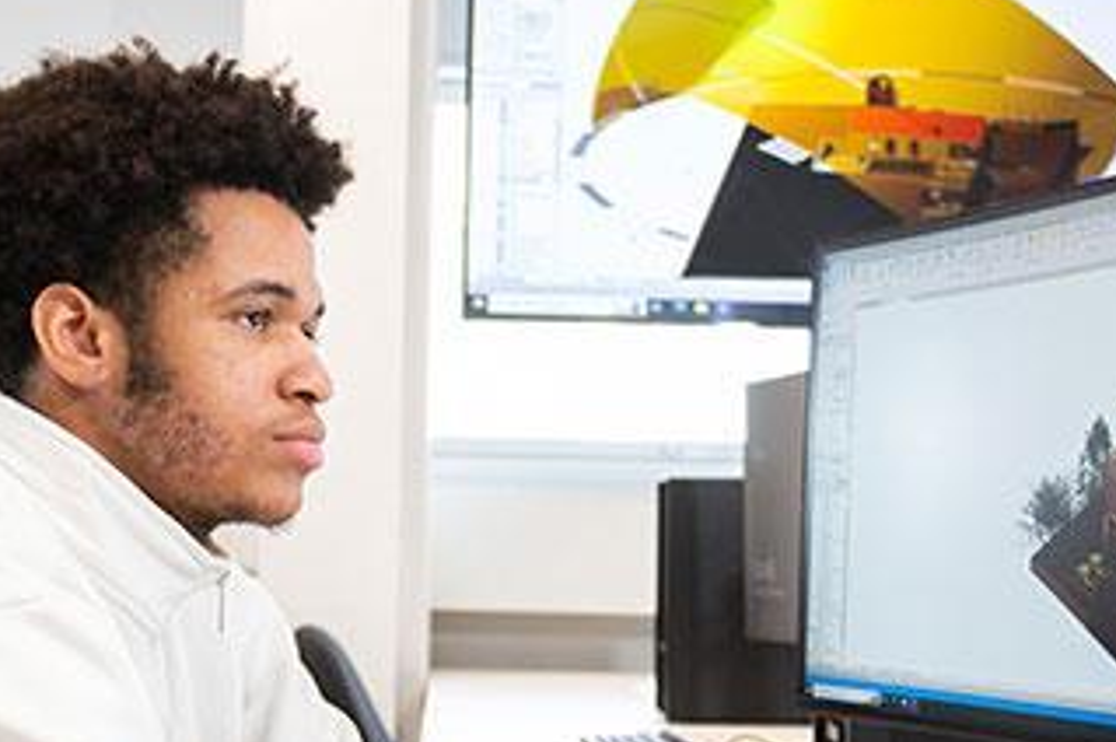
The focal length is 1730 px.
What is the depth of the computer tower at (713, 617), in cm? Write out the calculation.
Opposite edges: (730, 478), (728, 725)
Physical span ≈ 34.3 cm
Span in the image = √((730 - 728)² + (725 - 478)²) = 247 px
Distance from the camera = focal length × physical span / span in the image = 1730 × 34.3 / 247 = 240.2 cm
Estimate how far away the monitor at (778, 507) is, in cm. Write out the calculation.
Opposite edges: (776, 375), (769, 645)
Physical span ≈ 34.0 cm
Span in the image = √((776 - 769)² + (645 - 375)²) = 270 px
Distance from the camera = focal length × physical span / span in the image = 1730 × 34.0 / 270 = 217.9 cm
